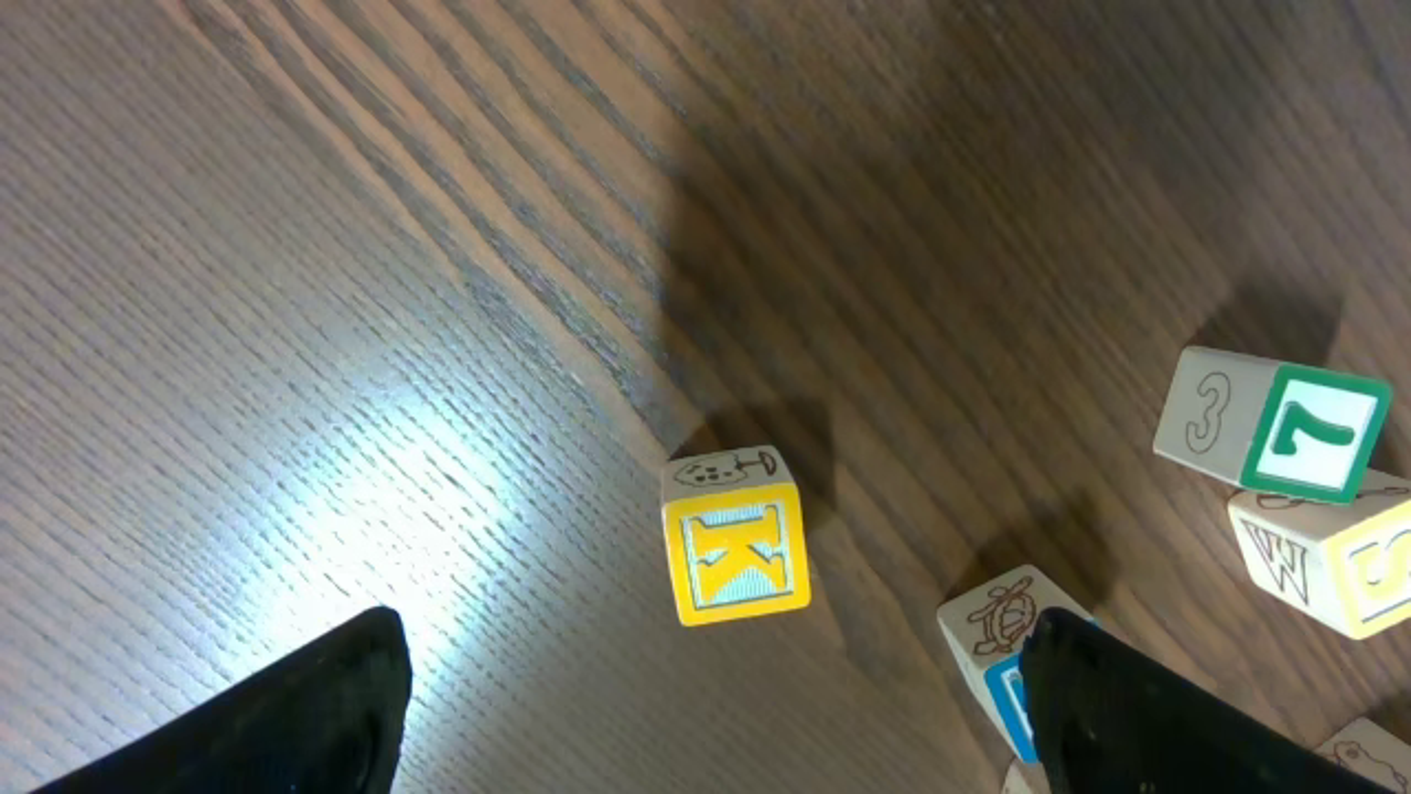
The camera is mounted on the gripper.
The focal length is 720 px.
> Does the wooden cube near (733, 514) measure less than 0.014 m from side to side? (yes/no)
No.
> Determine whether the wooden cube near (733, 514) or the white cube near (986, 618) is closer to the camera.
wooden cube
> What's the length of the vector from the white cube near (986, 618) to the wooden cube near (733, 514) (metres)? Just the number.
0.079
